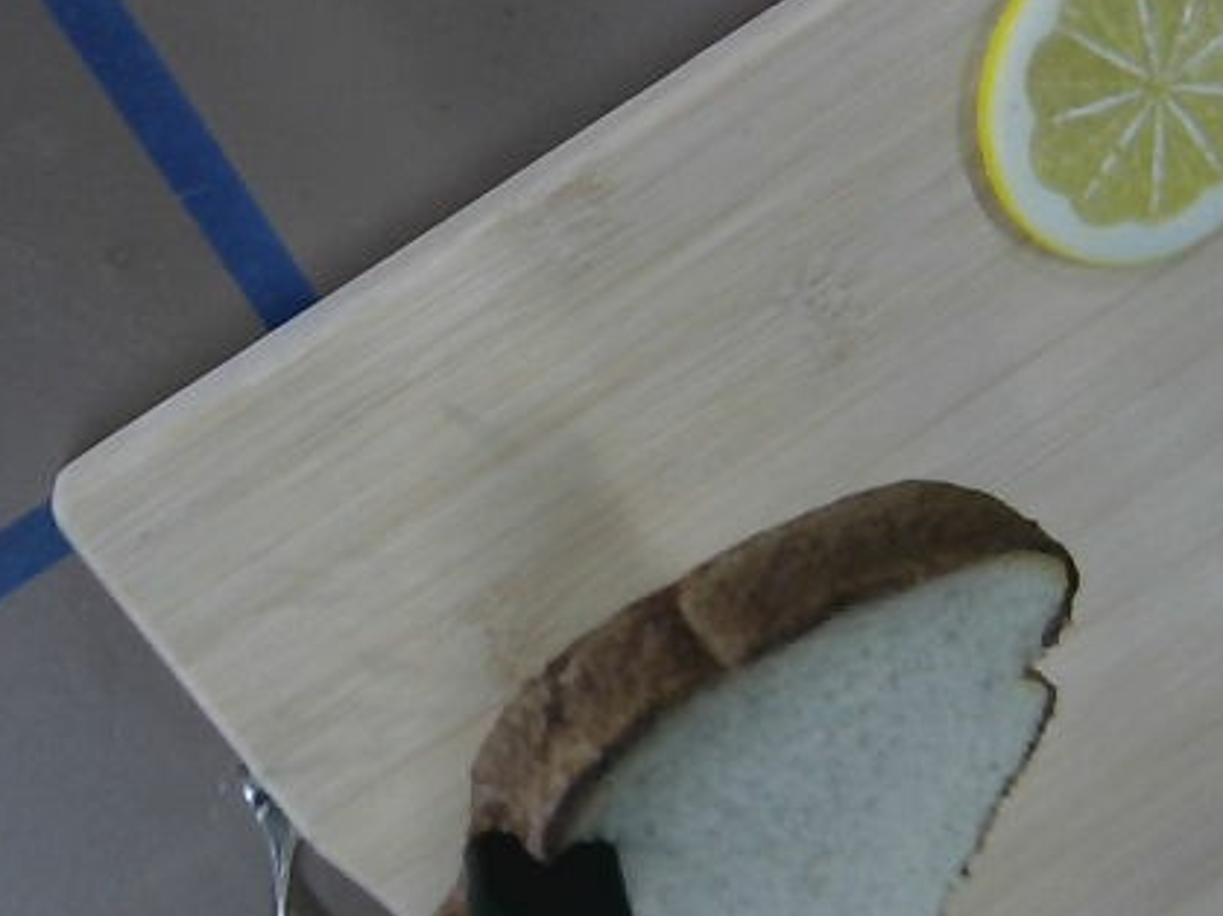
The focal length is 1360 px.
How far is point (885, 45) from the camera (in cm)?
21.5
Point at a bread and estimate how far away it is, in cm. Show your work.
Location: (794, 738)
Endpoints: (609, 620), (988, 824)
Size in pixels = sqrt((988 - 609)^2 + (824 - 620)^2) = 430 px
Real size: about 5.1 cm
Distance = focal length * real size / size in pixels = 1360 * 5.1 / 430 = 16.1 cm
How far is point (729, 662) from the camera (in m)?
0.143
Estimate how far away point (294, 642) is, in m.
0.224
